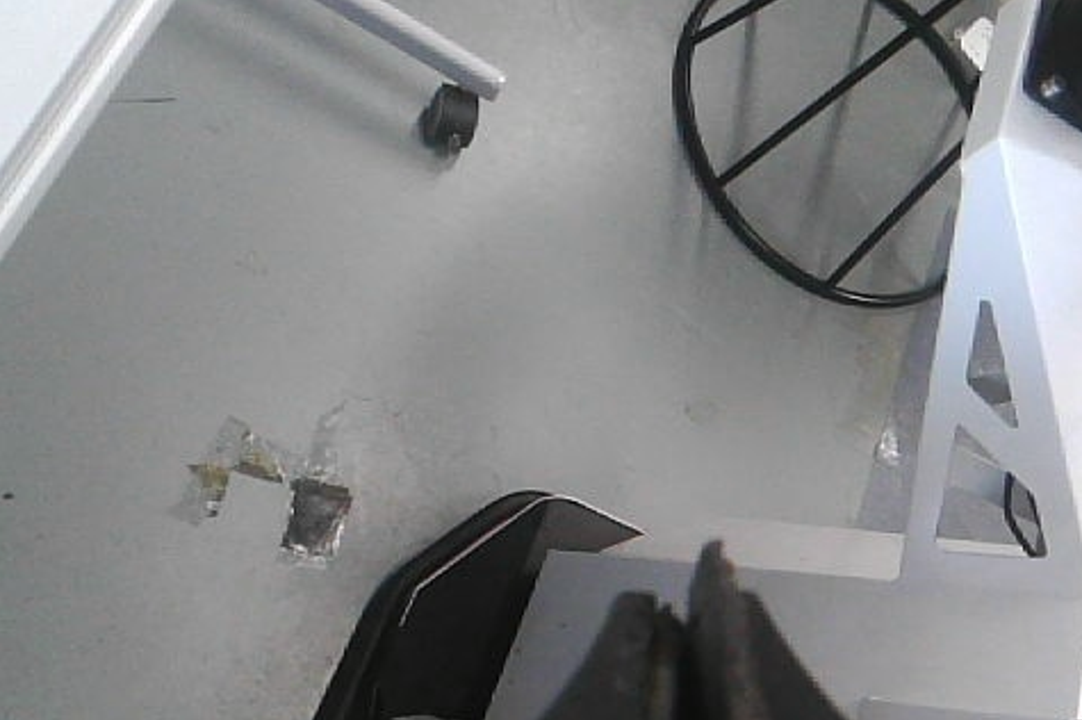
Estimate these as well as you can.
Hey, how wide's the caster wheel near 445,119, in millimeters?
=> 51 millimeters.
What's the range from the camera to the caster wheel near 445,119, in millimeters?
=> 1024 millimeters.
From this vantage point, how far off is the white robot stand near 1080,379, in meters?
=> 0.442 meters.
